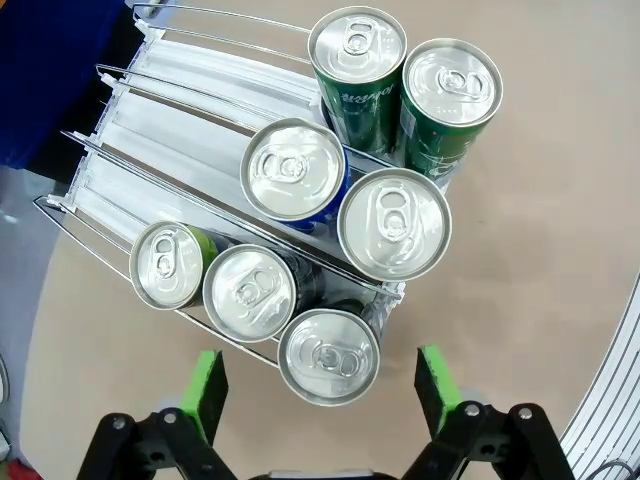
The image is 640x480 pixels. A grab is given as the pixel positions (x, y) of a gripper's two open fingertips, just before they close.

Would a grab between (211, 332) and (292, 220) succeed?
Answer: No

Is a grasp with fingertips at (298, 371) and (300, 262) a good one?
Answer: No

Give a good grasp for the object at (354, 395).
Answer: [[268, 359], [332, 273]]

